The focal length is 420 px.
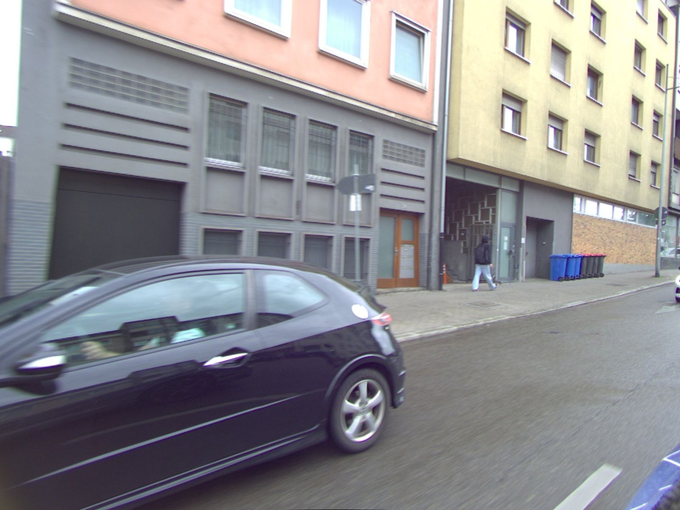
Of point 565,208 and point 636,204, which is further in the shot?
point 636,204

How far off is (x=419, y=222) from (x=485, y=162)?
3.24 meters

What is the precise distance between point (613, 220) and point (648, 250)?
543cm

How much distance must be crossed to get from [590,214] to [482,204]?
707 cm

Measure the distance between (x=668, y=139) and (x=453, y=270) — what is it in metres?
17.7

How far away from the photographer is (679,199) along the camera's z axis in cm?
2665

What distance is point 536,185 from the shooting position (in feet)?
54.9

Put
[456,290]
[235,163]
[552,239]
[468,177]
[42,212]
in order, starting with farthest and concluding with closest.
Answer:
[552,239] → [468,177] → [456,290] → [235,163] → [42,212]

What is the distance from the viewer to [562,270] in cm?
1737

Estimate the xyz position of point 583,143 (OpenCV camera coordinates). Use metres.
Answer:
(10.46, -4.61, 18.14)

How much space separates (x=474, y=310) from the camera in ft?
32.3

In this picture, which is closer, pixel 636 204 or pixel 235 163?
pixel 235 163

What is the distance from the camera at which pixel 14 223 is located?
689 cm

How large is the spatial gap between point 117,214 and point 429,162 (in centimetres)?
883

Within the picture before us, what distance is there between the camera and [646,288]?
15477mm

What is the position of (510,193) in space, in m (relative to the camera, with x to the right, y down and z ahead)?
(6.50, -2.26, 16.09)

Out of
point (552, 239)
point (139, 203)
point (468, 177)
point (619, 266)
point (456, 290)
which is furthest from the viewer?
point (619, 266)

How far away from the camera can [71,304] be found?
2243 millimetres

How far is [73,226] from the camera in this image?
7689 mm

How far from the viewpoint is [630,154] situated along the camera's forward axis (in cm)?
2134

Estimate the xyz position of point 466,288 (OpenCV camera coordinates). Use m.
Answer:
(4.09, 1.04, 13.69)

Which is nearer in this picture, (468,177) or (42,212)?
(42,212)

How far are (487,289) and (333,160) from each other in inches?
260
